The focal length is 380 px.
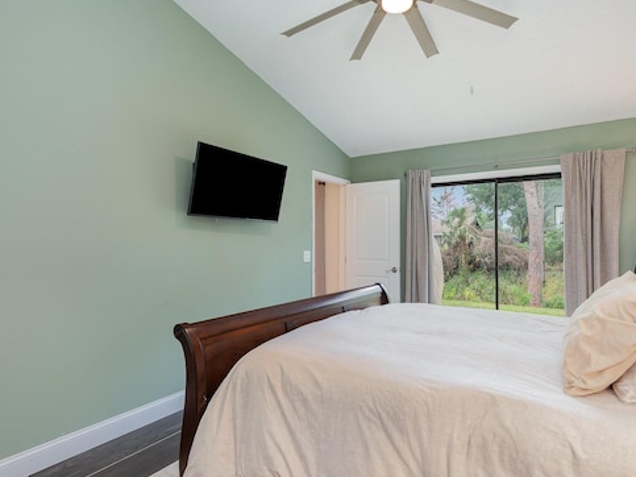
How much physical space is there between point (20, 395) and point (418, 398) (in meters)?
2.13

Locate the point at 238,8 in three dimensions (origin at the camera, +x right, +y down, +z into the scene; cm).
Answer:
(-57, -169, 284)

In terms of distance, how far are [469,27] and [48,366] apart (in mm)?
3422

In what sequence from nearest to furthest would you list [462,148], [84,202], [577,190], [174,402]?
[84,202]
[174,402]
[577,190]
[462,148]

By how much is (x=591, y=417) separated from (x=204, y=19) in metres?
3.40

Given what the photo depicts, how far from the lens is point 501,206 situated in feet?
14.4

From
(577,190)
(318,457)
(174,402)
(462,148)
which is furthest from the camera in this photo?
(462,148)

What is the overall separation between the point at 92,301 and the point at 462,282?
3.95 m

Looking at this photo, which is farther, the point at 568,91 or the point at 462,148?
the point at 462,148

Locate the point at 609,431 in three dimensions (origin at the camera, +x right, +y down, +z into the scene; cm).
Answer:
(74, 49, 94)

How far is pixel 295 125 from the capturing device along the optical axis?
13.4ft

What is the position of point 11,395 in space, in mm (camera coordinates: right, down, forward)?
(-1597, 821, 2098)

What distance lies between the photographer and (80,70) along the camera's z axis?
2.38m

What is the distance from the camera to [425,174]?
443cm

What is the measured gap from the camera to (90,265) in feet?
7.97

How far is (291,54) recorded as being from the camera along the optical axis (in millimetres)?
3246

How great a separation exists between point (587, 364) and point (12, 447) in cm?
268

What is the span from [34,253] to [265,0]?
7.14 ft

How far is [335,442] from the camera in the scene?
1.29 metres

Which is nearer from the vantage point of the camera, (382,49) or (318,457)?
(318,457)

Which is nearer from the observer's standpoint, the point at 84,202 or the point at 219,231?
the point at 84,202

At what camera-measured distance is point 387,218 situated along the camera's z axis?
456 cm

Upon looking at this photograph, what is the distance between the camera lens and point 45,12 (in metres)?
2.23
